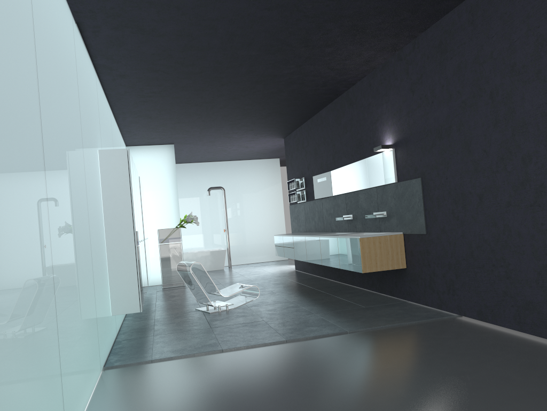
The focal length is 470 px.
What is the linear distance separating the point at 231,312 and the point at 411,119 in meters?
4.10

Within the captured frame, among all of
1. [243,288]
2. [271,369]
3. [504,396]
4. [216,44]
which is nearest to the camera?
[504,396]

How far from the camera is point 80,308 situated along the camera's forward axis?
4.09 meters

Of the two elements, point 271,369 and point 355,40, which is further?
point 355,40

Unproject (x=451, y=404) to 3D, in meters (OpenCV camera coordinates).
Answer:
(1.29, 1.36, 3.43)

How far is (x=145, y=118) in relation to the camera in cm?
978

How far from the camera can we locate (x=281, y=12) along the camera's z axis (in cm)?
541

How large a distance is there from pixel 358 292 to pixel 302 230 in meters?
4.16

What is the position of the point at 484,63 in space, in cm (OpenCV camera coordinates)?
(236, -170, 530)

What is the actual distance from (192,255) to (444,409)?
42.0 ft

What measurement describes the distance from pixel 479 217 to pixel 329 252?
330 cm

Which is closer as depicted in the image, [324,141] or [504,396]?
[504,396]

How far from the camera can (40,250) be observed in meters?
2.91

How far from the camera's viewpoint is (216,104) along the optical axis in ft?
30.1

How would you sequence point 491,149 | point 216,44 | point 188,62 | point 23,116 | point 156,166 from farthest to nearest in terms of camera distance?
1. point 156,166
2. point 188,62
3. point 216,44
4. point 491,149
5. point 23,116

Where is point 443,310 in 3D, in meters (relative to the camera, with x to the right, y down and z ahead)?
(2.34, 1.30, 6.52)

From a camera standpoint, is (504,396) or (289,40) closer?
(504,396)

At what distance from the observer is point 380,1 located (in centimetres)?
535

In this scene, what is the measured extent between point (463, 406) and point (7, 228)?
124 inches

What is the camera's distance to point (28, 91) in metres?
2.93

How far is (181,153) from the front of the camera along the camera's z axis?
1463cm

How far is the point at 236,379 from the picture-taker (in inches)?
174

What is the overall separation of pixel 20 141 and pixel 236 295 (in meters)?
7.25
